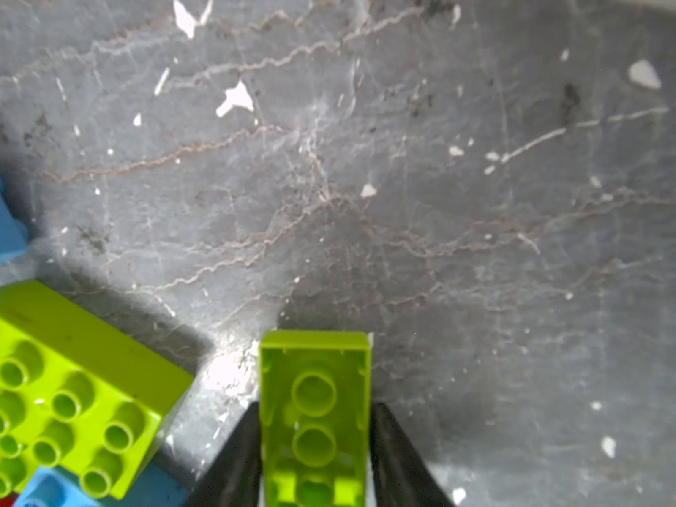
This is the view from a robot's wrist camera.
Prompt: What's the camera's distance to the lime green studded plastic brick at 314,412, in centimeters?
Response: 7.8

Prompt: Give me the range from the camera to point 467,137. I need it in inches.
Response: 3.3

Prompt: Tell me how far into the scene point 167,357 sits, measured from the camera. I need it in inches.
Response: 3.7

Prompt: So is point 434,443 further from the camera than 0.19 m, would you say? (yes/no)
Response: no

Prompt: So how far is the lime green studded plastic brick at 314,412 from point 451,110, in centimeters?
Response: 8.8

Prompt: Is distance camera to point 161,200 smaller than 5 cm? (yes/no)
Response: no

